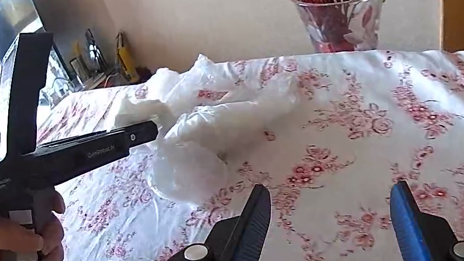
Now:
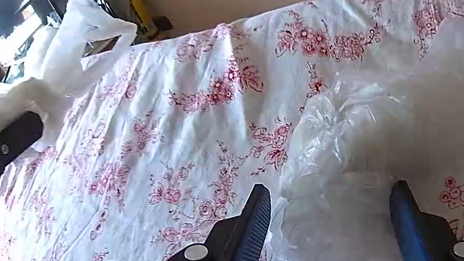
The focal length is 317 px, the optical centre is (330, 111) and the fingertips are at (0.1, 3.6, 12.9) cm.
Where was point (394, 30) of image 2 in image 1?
[248, 82]
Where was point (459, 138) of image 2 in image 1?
[255, 140]
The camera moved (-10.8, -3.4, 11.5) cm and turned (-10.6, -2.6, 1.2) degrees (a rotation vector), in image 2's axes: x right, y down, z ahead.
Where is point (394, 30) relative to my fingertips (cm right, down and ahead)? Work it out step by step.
Same point in image 1: (248, 82)
Lens distortion: small
Without the rotation = (248, 82) rotated by (10.6, 2.6, -1.2) degrees = (259, 23)
Shift in x = 259 - 394 = -135 px
Pixels from centre = 259 - 330 = -71 px
Depth = (focal length * move right - pixels from centre * move ahead) / shift = (317 * (-10.8) - (-71) * 11.5) / (-135) = (-3423.6 - (-816.5)) / (-135) = -2607.1 / (-135) = 19.3 cm
Right of the camera: about 4.0 cm
Down from the camera: about -5.1 cm
Offset = (right, down, depth) - fingertips = (4.0, -5.1, 19.3) - (0.1, 3.6, 12.9) = (3.9, -8.7, 6.4) cm
Between the fingers? no
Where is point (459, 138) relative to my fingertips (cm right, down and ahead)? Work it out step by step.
Same point in image 1: (255, 140)
Lens distortion: small
Without the rotation = (255, 140) rotated by (10.6, 2.6, -1.2) degrees = (270, 83)
Shift in x = 270 - 459 = -189 px
Pixels from centre = 270 - 330 = -60 px
Depth = (focal length * move right - pixels from centre * move ahead) / shift = (317 * (-10.8) - (-60) * 11.5) / (-189) = (-3423.6 - (-690)) / (-189) = -2733.6 / (-189) = 14.5 cm
Right of the camera: about 6.2 cm
Down from the camera: about 1.3 cm
Offset = (right, down, depth) - fingertips = (6.2, 1.3, 14.5) - (0.1, 3.6, 12.9) = (6.1, -2.3, 1.6) cm
Between the fingers? no
